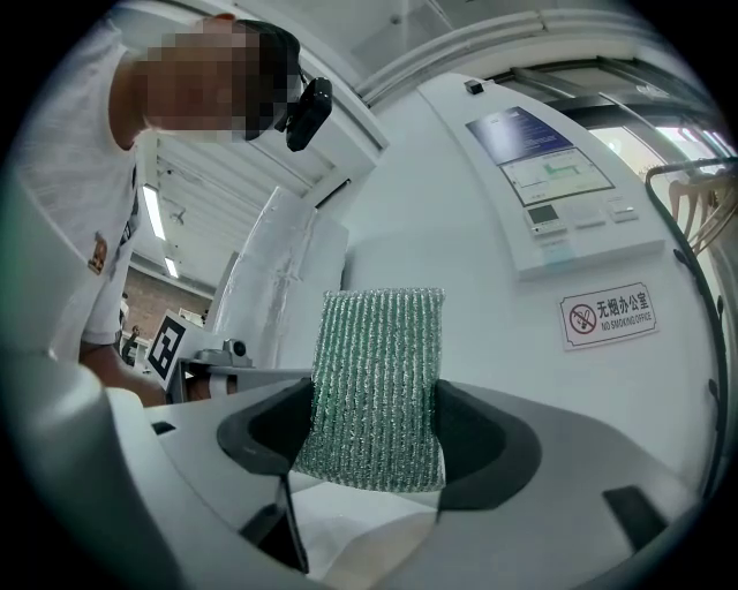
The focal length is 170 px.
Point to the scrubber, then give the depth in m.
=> 377,370, 0.086 m
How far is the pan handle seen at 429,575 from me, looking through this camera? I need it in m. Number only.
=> No pan handle visible.
